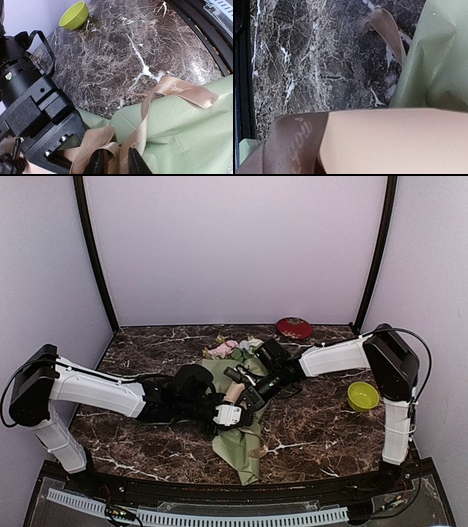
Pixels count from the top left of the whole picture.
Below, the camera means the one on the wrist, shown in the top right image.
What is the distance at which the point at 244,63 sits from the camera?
33.4cm

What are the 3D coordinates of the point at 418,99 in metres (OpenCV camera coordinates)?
(0.033, 0.006, 0.111)

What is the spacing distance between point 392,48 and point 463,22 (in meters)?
0.077

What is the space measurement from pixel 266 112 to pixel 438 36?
22.7 centimetres

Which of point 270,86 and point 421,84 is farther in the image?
point 270,86

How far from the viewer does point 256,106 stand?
285 millimetres

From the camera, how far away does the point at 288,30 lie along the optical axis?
265 millimetres

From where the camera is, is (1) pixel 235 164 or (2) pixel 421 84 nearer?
(2) pixel 421 84

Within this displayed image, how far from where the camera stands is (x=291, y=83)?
0.242 m

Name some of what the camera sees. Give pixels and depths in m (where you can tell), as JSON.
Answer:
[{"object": "marble", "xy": [299, 17], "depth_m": 0.255}, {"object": "ribbon", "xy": [285, 164]}]

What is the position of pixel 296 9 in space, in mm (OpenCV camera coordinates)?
(-66, -95, 263)

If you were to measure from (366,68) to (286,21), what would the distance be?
147 millimetres

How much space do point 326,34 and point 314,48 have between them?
0.020 m

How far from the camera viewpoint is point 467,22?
0.092 m

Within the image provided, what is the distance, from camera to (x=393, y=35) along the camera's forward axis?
0.168 m

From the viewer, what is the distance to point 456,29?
3.77 inches

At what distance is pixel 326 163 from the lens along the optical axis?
79mm

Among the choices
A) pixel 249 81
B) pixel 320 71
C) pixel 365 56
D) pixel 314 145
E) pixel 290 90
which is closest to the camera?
pixel 314 145
